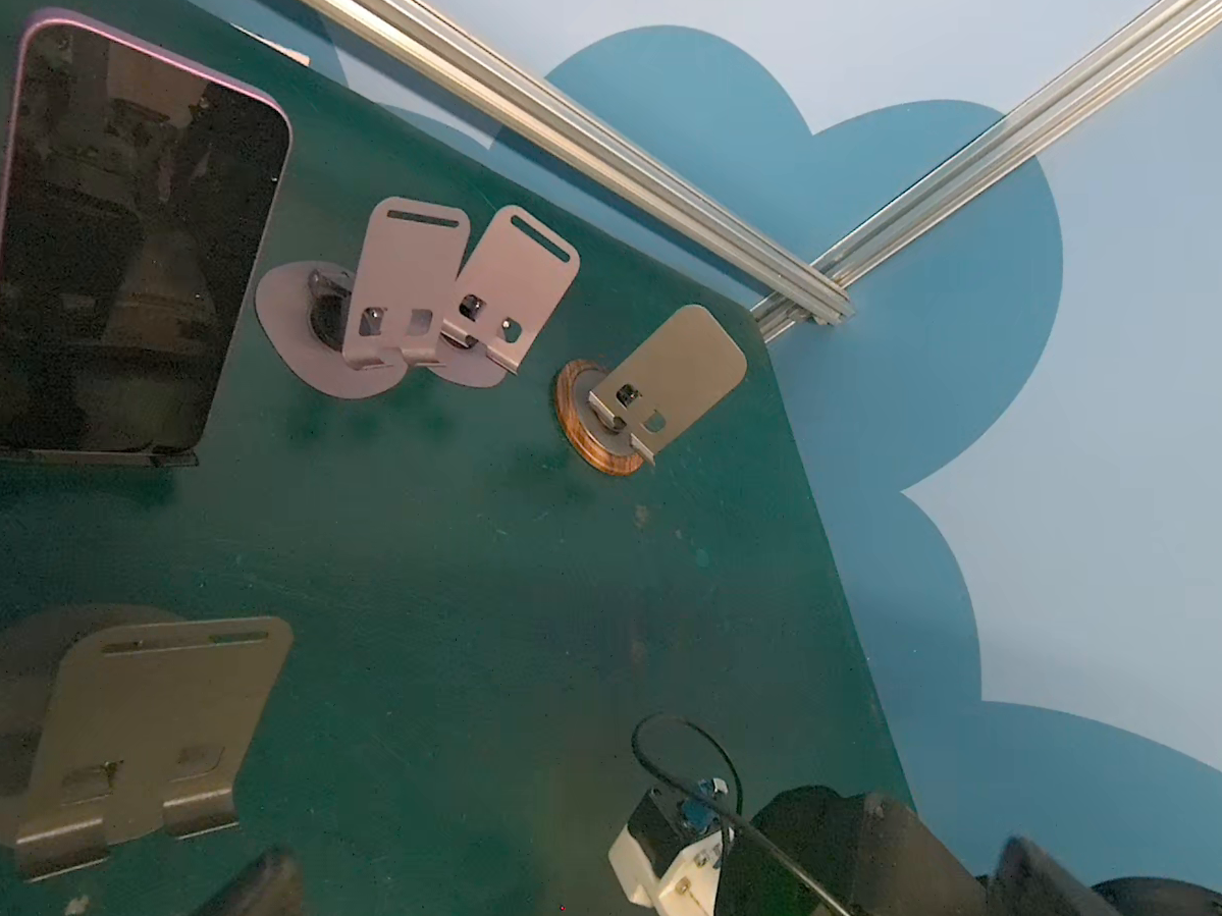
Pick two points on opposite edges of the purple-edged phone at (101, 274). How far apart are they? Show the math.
Physical size ≈ 14.5 cm
Edges: (46, 459), (168, 53)
Apparent size = √((168 - 46)² + (459 - 53)²) = 424 px
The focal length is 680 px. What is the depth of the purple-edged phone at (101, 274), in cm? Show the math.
Distance from the camera = focal length × physical size / apparent size = 680 × 14.5 / 424 = 23.3 cm
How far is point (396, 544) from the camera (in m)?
0.364
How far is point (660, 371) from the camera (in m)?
0.463
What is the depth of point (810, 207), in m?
0.706
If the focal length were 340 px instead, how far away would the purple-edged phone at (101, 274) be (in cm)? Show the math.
Distance from the camera = focal length × physical size / apparent size = 340 × 14.5 / 424 = 11.6 cm
